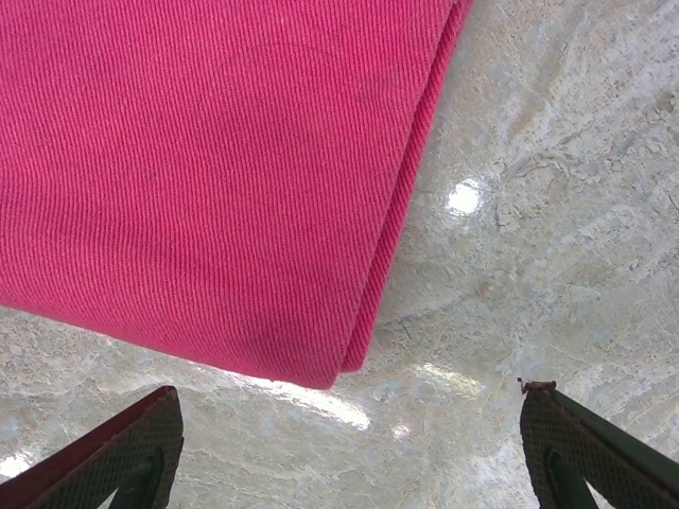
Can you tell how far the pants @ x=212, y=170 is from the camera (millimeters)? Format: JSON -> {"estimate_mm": 122}
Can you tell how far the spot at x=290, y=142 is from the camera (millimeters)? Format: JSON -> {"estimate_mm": 122}
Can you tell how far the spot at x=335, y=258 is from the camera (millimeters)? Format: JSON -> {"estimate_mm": 120}
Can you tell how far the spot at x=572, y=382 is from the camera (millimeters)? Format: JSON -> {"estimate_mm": 147}
